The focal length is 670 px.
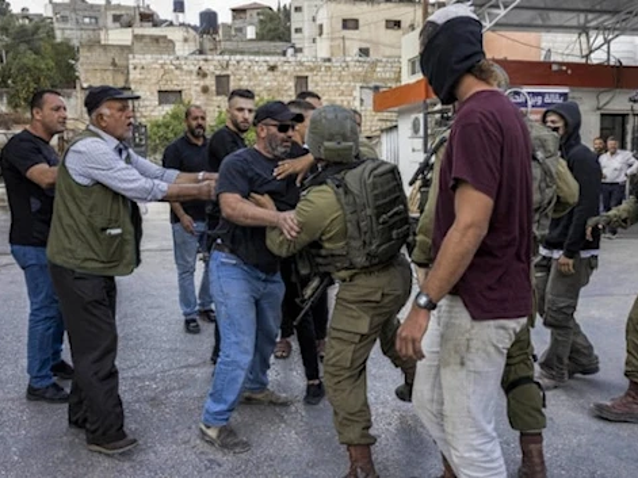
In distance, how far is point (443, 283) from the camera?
2194 millimetres

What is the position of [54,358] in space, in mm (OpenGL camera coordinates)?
(-1737, -786, -4475)

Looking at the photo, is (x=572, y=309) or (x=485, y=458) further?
(x=572, y=309)

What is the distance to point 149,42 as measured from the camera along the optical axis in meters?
38.2

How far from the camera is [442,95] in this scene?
7.99ft

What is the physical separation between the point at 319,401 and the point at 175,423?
2.84ft

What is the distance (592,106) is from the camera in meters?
12.7

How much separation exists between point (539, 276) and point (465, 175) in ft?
8.89

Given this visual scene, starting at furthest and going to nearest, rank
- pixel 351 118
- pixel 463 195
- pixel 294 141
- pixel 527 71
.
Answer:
pixel 527 71 → pixel 294 141 → pixel 351 118 → pixel 463 195

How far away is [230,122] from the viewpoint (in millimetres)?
5305

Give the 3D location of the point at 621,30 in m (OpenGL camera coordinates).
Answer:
(5.96, 4.12, -12.86)

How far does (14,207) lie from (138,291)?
10.6ft

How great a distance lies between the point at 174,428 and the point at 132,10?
73.1 meters

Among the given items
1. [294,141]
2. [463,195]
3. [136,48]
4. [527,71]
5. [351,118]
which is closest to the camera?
[463,195]

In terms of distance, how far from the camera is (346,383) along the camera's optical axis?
3095 millimetres

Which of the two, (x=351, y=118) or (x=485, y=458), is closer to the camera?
(x=485, y=458)

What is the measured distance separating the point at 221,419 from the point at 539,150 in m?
2.11

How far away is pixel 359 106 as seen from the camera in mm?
33159

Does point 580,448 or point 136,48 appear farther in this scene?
point 136,48

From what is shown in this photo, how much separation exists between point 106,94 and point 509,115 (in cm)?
221

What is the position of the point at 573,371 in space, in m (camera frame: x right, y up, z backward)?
(1.73, -0.90, -4.45)

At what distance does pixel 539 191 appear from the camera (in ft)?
9.83

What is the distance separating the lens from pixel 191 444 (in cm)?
358
